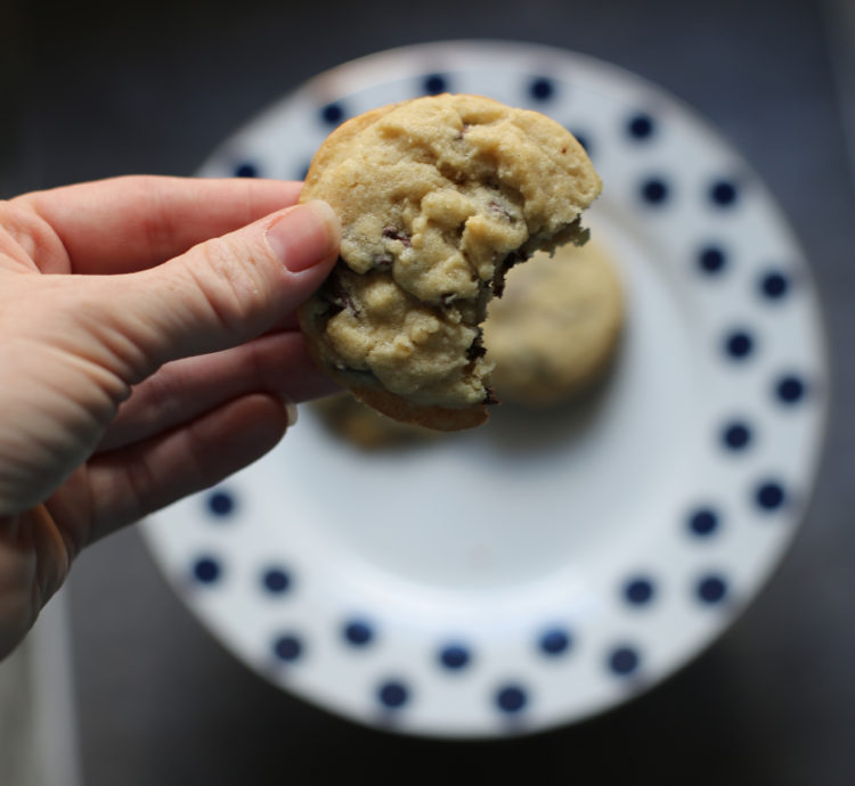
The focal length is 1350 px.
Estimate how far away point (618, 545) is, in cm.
44.1
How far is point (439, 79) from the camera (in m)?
0.447
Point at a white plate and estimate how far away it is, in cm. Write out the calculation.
Pixel: (532, 498)
Endpoints: (344, 714), (743, 162)
Apparent span = sqrt((743 - 344)^2 + (714 - 162)^2) = 681 px
Actual span: about 22.4 cm
Distance from the camera = focal length * actual span / apparent span = 1350 * 22.4 / 681 = 44.4 cm
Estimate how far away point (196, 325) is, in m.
0.290
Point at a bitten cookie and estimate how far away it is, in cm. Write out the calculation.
Pixel: (434, 245)
Endpoints: (368, 402), (494, 101)
Apparent span = sqrt((494 - 368)^2 + (402 - 101)^2) = 326 px
Actual span: about 7.3 cm
Distance from the camera = focal length * actual span / apparent span = 1350 * 7.3 / 326 = 30.2 cm
